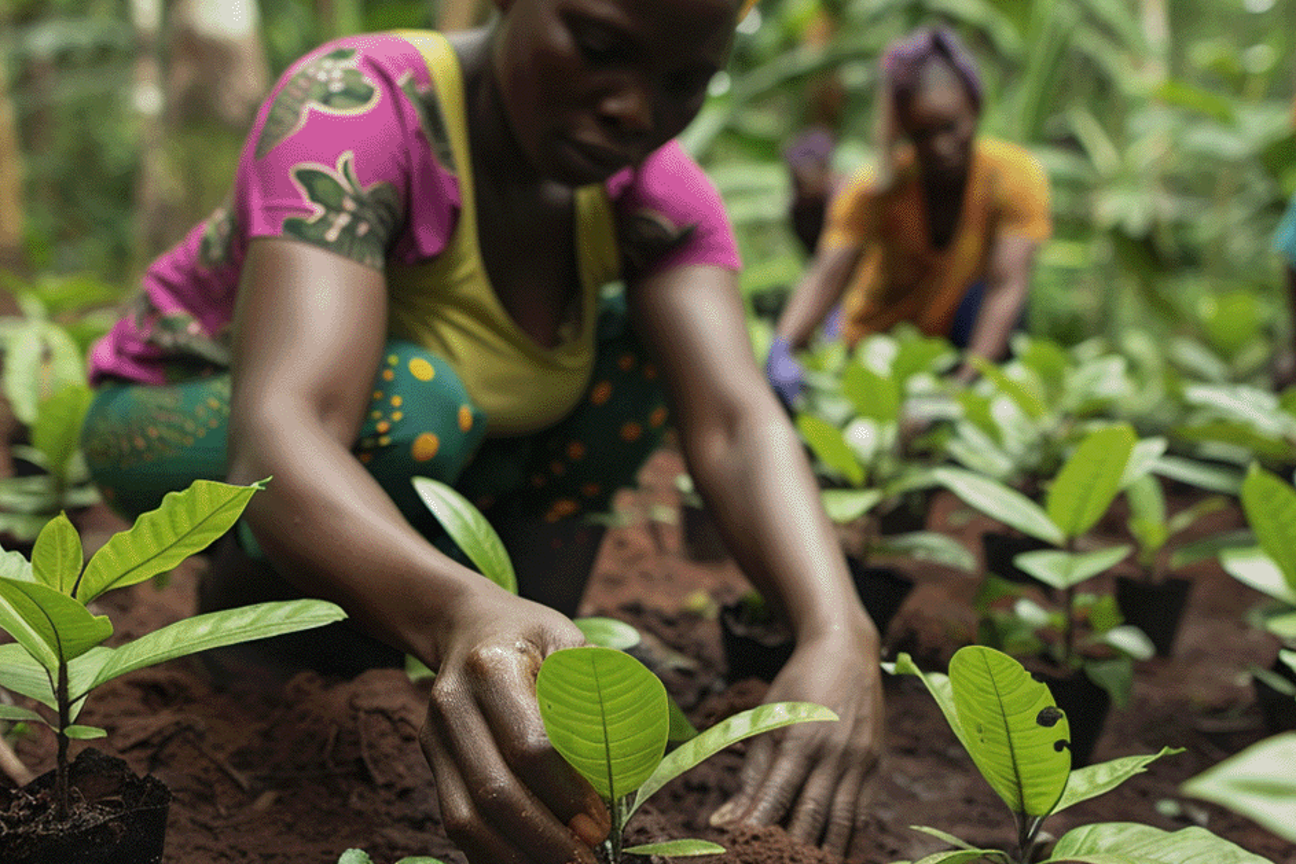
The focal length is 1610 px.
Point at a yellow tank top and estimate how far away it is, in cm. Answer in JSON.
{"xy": [473, 302], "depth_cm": 163.8}
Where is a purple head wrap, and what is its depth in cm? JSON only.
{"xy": [924, 54], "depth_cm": 297.8}
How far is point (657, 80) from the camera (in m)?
1.482
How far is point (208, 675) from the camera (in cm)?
162.1
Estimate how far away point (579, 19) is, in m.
1.455
